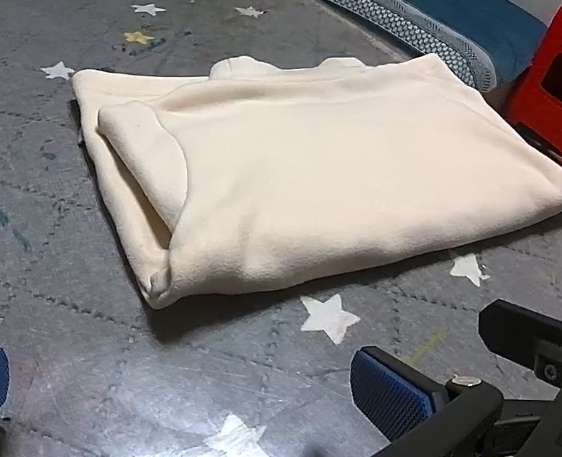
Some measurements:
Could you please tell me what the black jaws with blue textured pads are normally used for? Gripping and picking up objects
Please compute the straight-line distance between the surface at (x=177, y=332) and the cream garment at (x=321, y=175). Roughly 3.9 in.
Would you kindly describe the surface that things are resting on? It is a grey surface with a pattern of white stars and a few yellow marks.
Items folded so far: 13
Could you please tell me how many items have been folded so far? So far, 13 items have been folded.
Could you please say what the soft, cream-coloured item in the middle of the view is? A folded piece of fabric
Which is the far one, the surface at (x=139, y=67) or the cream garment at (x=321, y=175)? The surface at (x=139, y=67).
